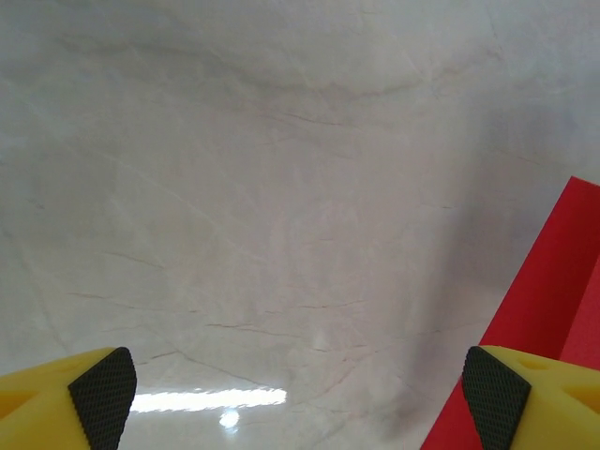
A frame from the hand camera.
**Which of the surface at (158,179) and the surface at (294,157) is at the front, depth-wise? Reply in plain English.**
From the camera's viewpoint, the closer of the surface at (158,179) and the surface at (294,157) is the surface at (158,179).

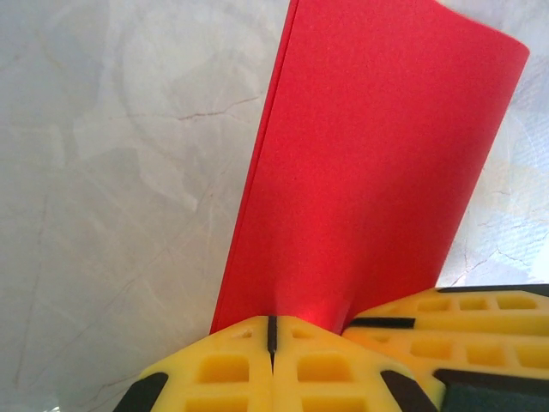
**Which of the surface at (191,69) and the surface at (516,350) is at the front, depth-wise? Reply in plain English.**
From the camera's viewpoint, the closer of the surface at (191,69) and the surface at (516,350) is the surface at (191,69).

